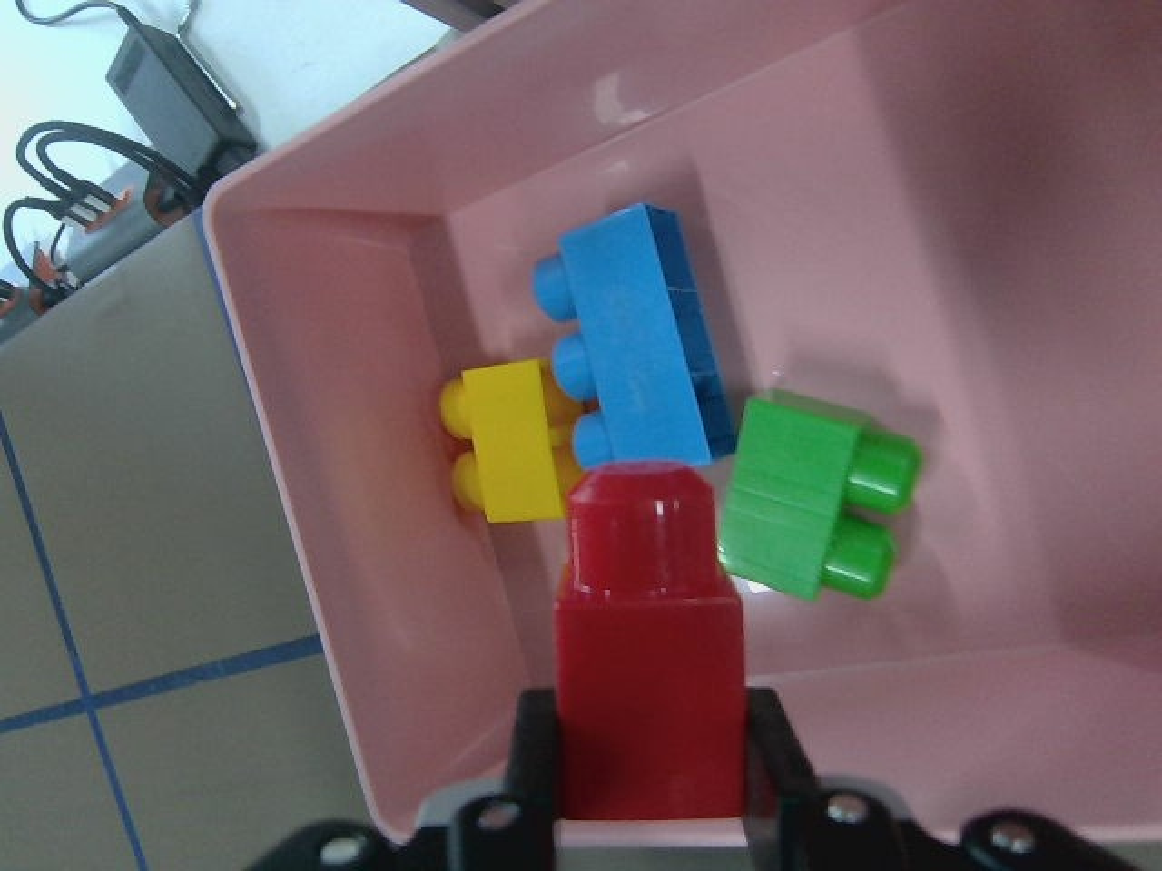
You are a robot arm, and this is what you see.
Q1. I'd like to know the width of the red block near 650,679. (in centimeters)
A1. 3.1cm

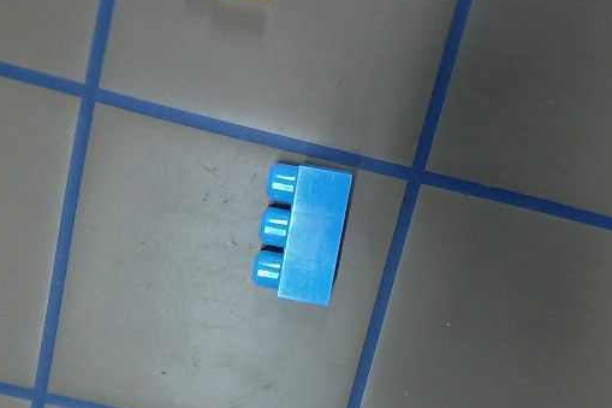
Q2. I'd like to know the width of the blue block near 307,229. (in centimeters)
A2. 5.8cm

